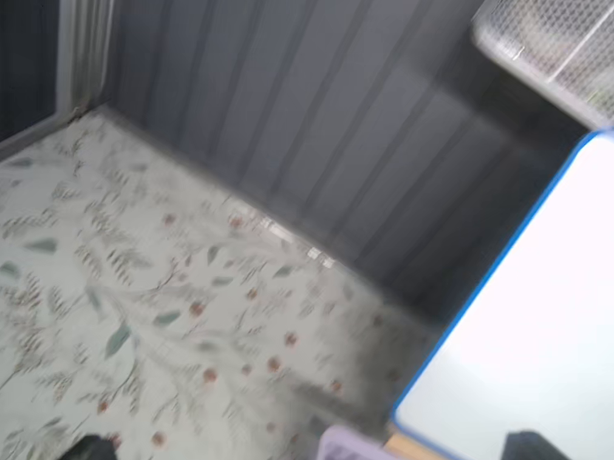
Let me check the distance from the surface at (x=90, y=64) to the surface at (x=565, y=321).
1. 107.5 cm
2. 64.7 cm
2

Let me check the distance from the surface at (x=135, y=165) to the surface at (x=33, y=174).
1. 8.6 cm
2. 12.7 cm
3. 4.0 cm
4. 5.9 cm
2

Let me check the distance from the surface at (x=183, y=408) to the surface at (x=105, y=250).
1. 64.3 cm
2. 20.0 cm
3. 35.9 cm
2

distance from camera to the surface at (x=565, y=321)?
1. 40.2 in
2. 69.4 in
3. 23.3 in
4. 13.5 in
4

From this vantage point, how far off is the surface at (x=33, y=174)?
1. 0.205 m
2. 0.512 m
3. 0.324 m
2

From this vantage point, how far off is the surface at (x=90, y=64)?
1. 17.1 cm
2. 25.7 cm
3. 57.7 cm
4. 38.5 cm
3

